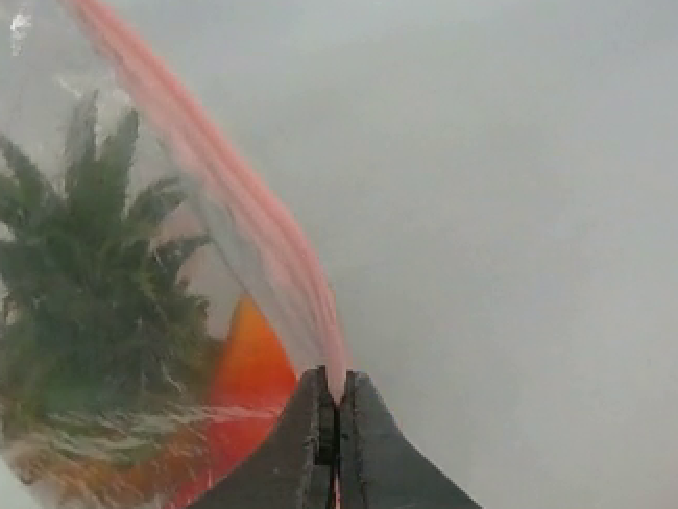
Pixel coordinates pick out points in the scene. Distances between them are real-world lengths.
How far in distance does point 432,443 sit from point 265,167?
21.9 centimetres

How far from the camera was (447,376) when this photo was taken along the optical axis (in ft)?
1.63

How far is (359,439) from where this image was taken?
107mm

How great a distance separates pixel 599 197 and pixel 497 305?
120 millimetres

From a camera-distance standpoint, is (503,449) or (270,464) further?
(503,449)

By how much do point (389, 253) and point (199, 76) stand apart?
0.20m

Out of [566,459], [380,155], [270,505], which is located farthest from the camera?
[380,155]

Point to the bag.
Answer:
(84, 291)

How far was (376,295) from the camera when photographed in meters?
0.52

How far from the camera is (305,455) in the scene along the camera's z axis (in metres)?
0.10

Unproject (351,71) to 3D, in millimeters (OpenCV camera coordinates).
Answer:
(9, -134, 611)

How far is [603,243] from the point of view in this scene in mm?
555

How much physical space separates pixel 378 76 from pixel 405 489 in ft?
1.79

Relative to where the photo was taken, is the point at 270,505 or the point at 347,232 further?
the point at 347,232

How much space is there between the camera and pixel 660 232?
1.849ft

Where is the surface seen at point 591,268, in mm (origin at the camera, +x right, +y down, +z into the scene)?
(169, 9, 544)

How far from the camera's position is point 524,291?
0.53 meters

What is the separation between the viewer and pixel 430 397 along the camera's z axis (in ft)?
1.61
